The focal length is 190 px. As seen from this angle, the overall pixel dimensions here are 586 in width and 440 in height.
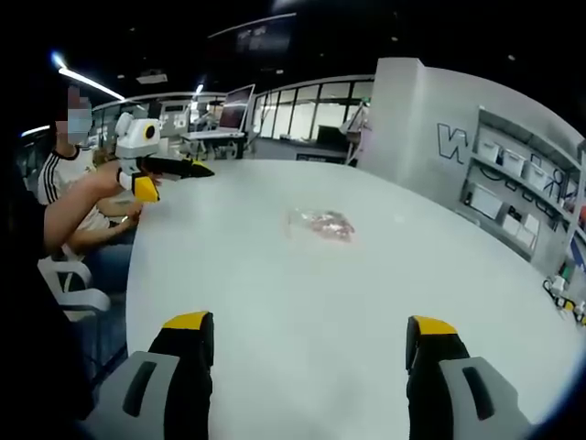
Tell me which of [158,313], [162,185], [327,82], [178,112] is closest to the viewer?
[158,313]

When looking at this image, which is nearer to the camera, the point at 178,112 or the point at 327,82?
the point at 327,82

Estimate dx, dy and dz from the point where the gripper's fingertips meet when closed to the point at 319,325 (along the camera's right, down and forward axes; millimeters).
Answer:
(3, 40, 45)

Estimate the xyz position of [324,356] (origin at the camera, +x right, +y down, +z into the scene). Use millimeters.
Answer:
(17, 111, 143)

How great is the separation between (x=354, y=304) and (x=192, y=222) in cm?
28.8

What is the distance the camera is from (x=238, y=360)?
0.407ft

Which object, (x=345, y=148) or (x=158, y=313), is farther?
(x=345, y=148)

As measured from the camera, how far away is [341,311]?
7.64 inches

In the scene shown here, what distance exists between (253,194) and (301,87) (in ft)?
16.640

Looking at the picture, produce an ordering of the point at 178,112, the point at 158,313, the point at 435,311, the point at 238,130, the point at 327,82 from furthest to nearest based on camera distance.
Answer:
the point at 178,112 → the point at 327,82 → the point at 238,130 → the point at 435,311 → the point at 158,313

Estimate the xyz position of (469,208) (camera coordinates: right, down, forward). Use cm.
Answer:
(191.2, -23.5, 164.7)

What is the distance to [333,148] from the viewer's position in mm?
2947

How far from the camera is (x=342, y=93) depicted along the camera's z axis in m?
3.350

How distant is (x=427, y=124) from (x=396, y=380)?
9.841 feet

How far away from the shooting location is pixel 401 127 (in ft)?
7.386

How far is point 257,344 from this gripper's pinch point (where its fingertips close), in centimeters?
7.0

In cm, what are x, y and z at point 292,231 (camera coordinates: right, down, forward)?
(-2.1, 0.5, 33.5)

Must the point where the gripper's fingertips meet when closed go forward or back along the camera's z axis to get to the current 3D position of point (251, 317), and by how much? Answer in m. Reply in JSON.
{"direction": "forward", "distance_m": 0.040}

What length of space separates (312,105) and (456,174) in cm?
353.3

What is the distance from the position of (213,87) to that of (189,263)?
20.828ft

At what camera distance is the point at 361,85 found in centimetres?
299.6

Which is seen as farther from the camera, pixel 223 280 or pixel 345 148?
pixel 345 148

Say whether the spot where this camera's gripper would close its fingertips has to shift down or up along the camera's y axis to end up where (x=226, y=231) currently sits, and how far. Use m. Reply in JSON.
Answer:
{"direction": "up", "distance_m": 0.051}

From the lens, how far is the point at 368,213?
49.8 cm

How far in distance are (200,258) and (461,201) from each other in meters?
2.656

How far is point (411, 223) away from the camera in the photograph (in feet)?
1.650

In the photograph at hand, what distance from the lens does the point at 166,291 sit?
0.163 meters
